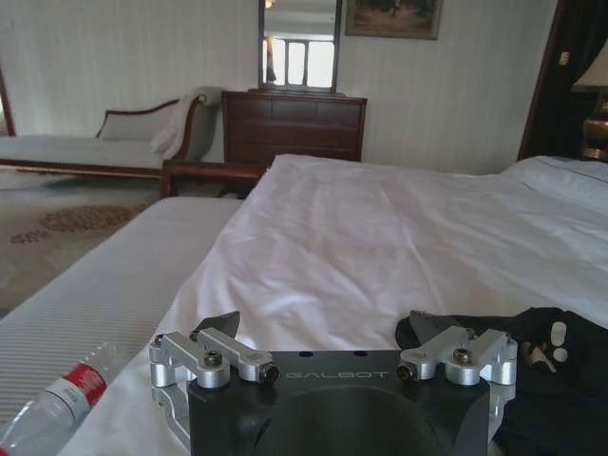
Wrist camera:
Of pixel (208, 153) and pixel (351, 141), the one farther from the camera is pixel (208, 153).
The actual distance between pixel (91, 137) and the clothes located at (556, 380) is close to three hundred ninety-seven centimetres.
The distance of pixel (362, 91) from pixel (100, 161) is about two hundred twenty-nine centimetres.
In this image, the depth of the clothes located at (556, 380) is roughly thirty-five centimetres.
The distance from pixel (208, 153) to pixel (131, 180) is seventy-seven centimetres.
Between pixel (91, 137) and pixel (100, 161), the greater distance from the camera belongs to pixel (91, 137).
